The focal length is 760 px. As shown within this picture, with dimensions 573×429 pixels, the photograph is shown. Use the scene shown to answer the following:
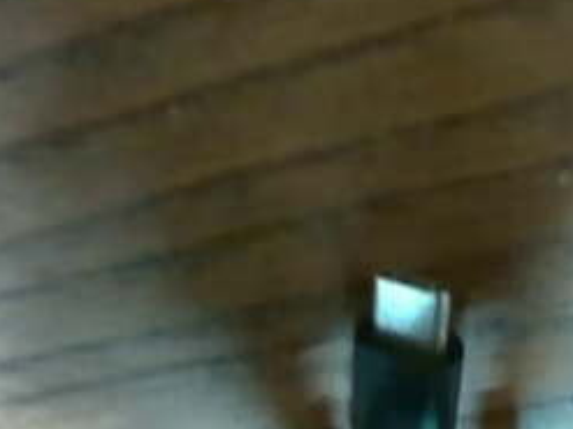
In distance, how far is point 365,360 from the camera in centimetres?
8.3

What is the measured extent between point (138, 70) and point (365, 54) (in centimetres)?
2.2

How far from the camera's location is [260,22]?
73 millimetres

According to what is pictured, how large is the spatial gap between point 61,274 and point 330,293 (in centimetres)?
2.9

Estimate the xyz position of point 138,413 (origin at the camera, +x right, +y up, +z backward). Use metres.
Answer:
(-0.017, -0.024, -0.095)

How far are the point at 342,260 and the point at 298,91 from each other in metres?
0.019

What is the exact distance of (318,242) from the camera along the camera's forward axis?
0.082m

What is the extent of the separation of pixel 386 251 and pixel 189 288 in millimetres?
22

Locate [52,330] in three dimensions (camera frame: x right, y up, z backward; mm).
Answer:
(-26, -13, -91)

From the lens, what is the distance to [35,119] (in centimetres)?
8.0

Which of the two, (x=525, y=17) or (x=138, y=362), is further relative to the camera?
(x=138, y=362)

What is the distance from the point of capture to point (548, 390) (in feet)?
0.284

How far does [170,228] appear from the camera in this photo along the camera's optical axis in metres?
0.083

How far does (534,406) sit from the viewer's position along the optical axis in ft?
0.288

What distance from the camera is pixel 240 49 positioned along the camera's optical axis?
0.074m

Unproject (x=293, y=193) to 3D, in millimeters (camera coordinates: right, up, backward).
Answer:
(1, 2, -80)

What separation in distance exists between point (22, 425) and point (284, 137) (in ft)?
0.163

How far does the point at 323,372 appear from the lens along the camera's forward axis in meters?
0.089

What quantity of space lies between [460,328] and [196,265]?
30mm
